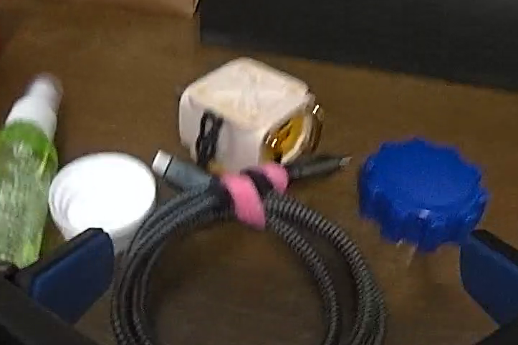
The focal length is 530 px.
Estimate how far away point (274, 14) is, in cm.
30.3
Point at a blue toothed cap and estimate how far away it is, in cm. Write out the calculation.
Location: (424, 197)
Edge pixels: (359, 177), (483, 212)
Span in pixels = √((483 - 359)² + (212 - 177)²) = 129 px
Physical span ≈ 5.3 cm
Distance = focal length · physical span / span in pixels = 530 · 5.3 / 129 = 21.8 cm
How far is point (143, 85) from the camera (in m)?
0.278
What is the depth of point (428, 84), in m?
0.305
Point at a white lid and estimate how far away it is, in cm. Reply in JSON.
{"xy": [102, 190], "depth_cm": 18.8}
